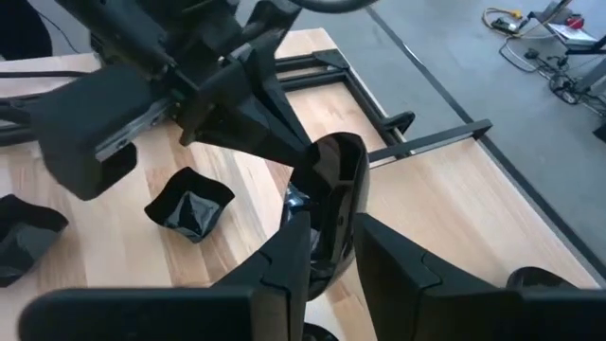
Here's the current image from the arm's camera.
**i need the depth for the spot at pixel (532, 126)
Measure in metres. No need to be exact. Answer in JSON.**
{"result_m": 2.13}

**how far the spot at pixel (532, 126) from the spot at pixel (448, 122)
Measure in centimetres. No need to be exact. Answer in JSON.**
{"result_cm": 67}

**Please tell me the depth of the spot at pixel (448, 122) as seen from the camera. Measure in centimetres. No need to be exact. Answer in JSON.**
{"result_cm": 199}

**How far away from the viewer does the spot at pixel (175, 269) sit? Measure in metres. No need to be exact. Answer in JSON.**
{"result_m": 0.39}

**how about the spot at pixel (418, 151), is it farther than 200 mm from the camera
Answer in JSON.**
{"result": true}

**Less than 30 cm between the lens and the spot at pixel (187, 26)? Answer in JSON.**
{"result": true}

